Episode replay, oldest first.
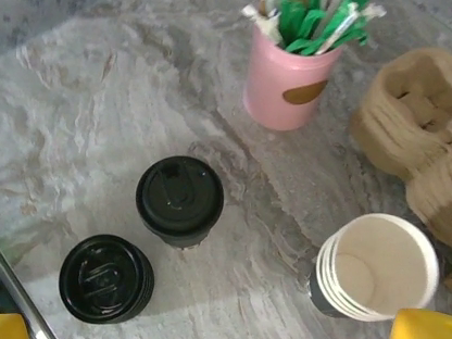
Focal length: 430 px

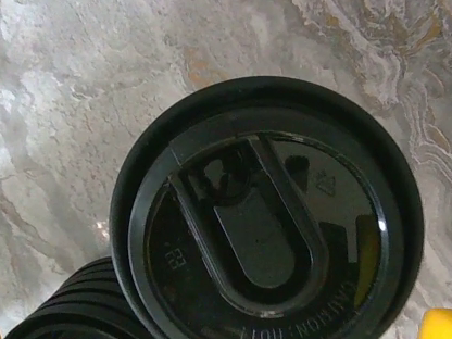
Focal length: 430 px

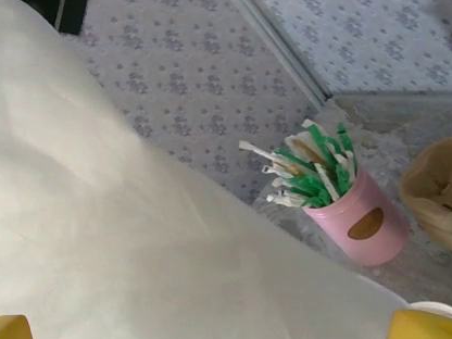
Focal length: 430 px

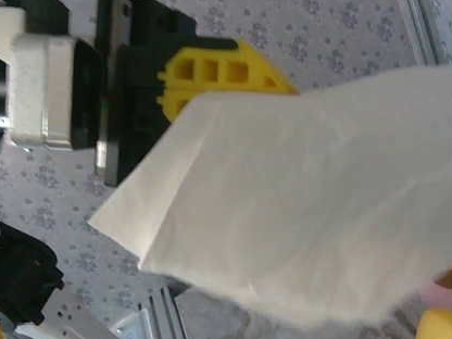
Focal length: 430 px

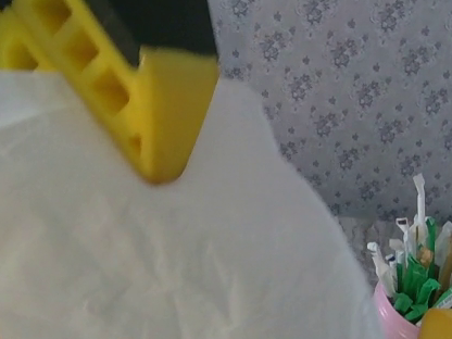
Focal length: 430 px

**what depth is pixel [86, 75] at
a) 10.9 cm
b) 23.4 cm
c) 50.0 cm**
a

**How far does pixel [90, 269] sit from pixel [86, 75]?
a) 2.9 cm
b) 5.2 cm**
b

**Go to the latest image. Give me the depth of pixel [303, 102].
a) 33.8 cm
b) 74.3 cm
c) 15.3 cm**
b

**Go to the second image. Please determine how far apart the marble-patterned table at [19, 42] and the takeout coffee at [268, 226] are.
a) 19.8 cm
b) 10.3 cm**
a

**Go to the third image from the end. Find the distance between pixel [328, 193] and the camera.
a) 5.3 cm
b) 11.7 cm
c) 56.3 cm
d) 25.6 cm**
c

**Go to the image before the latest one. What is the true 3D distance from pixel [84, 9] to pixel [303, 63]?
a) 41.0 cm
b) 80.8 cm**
a

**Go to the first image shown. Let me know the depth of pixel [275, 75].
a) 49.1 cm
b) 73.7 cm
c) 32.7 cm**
a

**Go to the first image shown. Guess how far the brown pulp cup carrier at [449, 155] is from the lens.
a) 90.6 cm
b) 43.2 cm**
b

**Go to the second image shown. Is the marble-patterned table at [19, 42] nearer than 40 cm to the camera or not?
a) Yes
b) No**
a

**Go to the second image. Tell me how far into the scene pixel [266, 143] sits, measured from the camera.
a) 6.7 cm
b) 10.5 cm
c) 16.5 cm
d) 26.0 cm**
b

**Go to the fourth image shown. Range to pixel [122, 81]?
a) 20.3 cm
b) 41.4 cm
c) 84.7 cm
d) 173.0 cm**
a

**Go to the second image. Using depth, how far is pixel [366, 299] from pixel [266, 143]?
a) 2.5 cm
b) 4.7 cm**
b

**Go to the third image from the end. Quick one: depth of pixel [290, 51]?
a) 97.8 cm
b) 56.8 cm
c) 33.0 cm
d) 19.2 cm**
a

